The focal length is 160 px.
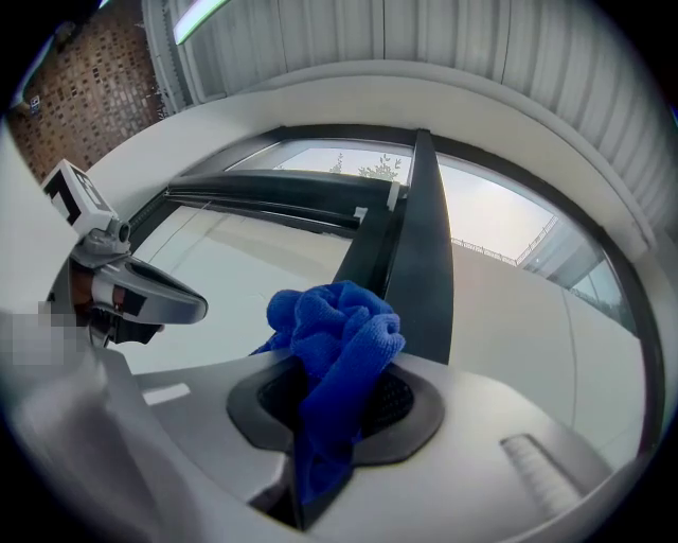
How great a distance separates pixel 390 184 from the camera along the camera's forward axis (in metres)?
0.20

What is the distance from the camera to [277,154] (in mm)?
945

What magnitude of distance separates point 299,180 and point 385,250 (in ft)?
0.61

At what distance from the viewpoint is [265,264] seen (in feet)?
0.91

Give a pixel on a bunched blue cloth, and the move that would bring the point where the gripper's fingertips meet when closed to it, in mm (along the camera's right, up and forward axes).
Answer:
[335,337], offset (5, 13, -19)

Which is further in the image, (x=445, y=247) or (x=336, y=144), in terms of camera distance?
(x=336, y=144)

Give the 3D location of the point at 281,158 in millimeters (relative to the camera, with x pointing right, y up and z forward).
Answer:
(-415, 796, 991)

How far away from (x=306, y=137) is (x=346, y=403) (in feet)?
4.12

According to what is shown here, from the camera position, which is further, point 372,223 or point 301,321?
point 372,223

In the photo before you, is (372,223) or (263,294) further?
(263,294)

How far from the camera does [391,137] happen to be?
0.72m

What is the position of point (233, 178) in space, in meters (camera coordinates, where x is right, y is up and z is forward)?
(-0.231, 0.198, 0.289)

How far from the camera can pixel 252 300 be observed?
9.34 inches

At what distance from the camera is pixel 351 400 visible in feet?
0.23

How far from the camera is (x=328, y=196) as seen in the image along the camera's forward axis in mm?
228

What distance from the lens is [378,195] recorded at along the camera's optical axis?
20.4 centimetres

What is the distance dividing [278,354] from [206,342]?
217mm

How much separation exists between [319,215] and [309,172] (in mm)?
86
